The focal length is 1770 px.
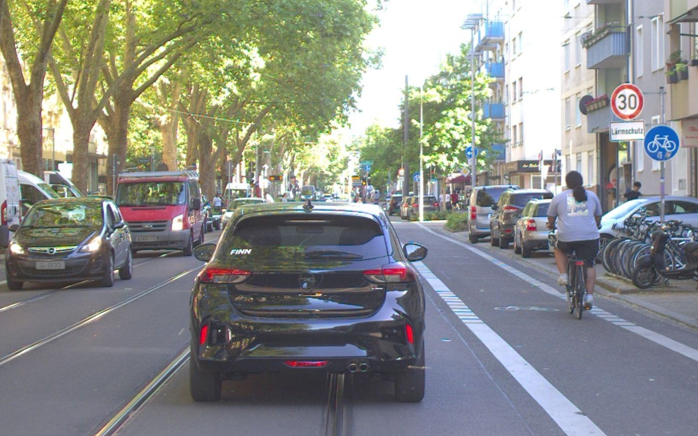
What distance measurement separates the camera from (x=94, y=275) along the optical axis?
28.7 m

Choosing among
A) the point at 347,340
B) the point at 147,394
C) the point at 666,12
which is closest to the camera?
the point at 347,340

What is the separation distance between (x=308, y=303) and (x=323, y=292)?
24cm

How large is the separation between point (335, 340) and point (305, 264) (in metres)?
0.57

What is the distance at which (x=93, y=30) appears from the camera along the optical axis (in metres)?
74.1

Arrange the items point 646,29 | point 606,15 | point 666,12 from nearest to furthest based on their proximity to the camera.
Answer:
point 666,12 < point 646,29 < point 606,15

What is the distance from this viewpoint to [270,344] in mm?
11948

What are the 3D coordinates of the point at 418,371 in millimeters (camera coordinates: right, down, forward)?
(473, 1041, 12034)

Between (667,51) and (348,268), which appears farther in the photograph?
(667,51)

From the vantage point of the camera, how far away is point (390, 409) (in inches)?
485

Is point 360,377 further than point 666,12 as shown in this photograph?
No

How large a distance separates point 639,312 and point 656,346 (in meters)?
5.81

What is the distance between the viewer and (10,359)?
52.9 feet

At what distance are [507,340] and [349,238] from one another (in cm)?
640

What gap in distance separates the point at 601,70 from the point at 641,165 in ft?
41.4

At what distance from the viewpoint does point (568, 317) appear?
22.3 metres

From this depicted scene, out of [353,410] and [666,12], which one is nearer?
[353,410]

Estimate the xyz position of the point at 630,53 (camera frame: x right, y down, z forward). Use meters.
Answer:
(10.93, -6.37, 68.61)

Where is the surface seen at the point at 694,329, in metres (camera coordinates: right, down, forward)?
(4.01, 1.29, 20.46)

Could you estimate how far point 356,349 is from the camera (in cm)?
1188

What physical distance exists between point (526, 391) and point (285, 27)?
60429mm

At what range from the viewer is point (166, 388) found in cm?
1383

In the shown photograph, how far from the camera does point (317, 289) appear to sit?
12.0 meters
